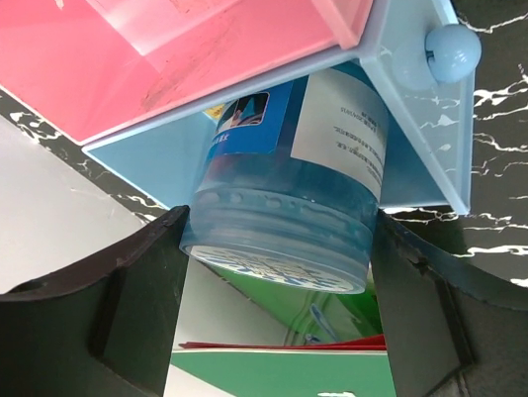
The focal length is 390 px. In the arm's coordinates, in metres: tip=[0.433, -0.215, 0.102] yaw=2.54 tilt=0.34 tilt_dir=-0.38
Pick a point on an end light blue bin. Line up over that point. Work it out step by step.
End light blue bin: at (159, 153)
Where the gripper would land: (340, 73)
Offset right in the image ≈ -0.090 m
Offset up in the image ≈ -0.049 m
Image right, in the arm's axes = (cos(yaw), sin(yaw)) = (cos(2.54), sin(2.54)) = (-0.824, 0.566)
Image up, in the arm's axes = (-sin(yaw), cos(yaw)) = (-0.566, -0.824)
Move = offset right × image right + offset up × image up = -0.090 × (-0.824, 0.566) + (-0.049) × (-0.566, -0.824) = (0.102, -0.011) m
Target = tip + move = (0.433, -0.215) + (0.102, -0.011) = (0.535, -0.226) m
Length of the move = √(0.102² + (-0.011)²) = 0.103 m
Lined up before the move (within 0.02 m)? 0.103 ≥ 0.02, so no
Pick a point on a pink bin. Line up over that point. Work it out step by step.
Pink bin: at (106, 23)
Where the gripper would land: (340, 73)
Offset right in the image ≈ -0.136 m
Offset up in the image ≈ 0.001 m
Image right, in the arm's axes = (cos(yaw), sin(yaw)) = (cos(2.54), sin(2.54)) = (-0.824, 0.566)
Image up, in the arm's axes = (-sin(yaw), cos(yaw)) = (-0.566, -0.824)
Move = offset right × image right + offset up × image up = -0.136 × (-0.824, 0.566) + 0.001 × (-0.566, -0.824) = (0.111, -0.078) m
Target = tip + move = (0.433, -0.215) + (0.111, -0.078) = (0.544, -0.293) m
Length of the move = √(0.111² + (-0.078)²) = 0.136 m
Lined up before the move (within 0.02 m)? 0.136 ≥ 0.02, so no
